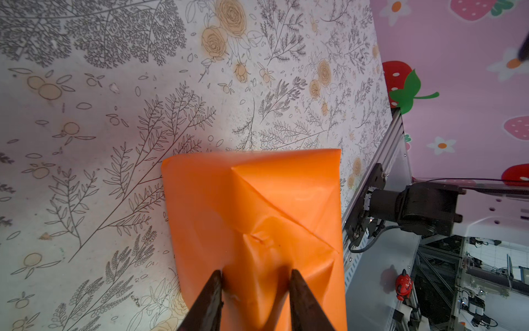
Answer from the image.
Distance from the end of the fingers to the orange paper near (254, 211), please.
41 mm

